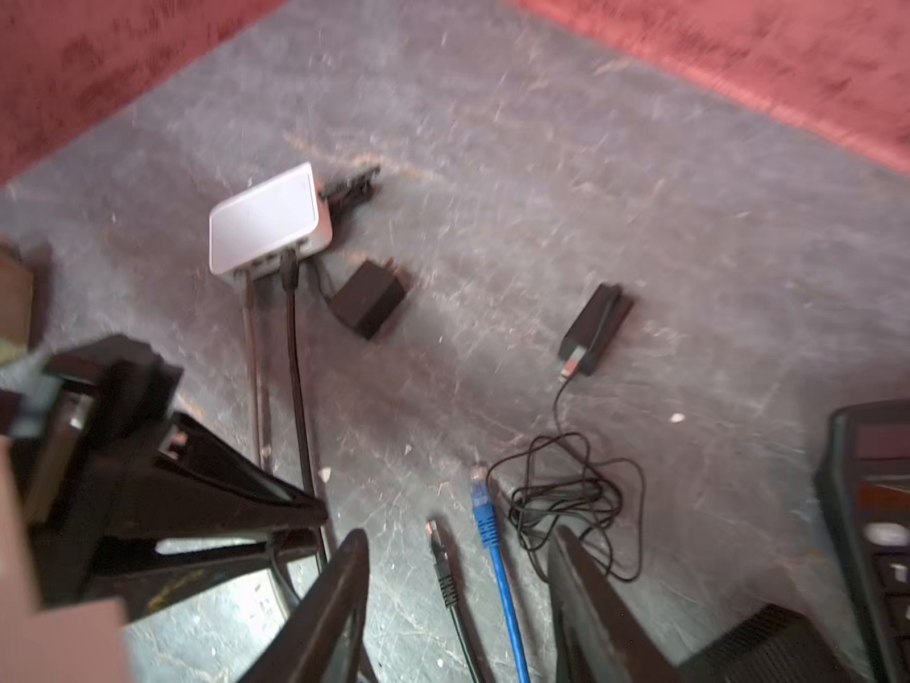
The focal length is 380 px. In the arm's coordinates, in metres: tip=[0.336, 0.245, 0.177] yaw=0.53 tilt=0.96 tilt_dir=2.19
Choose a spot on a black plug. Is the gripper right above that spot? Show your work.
Black plug: pixel (440, 550)
Spot straight below the gripper: (483, 548)
Error right in the picture ≈ -0.026 m
Error up in the picture ≈ 0.000 m
Picture right, in the arm's axes = (cos(yaw), sin(yaw)) = (cos(0.53), sin(0.53)) = (0.863, 0.506)
Picture up, in the arm's axes = (-sin(yaw), cos(yaw)) = (-0.506, 0.863)
Move = error right × picture right + error up × picture up = -0.026 × (0.863, 0.506) + 0.000 × (-0.506, 0.863) = (-0.022, -0.013) m
Goal = tip + move = (0.336, 0.245) + (-0.022, -0.013) = (0.314, 0.232) m
Distance to move = √((-0.022)² + (-0.013)²) = 0.026 m
Lined up (within 0.02 m)? 0.026 ≥ 0.02, so no
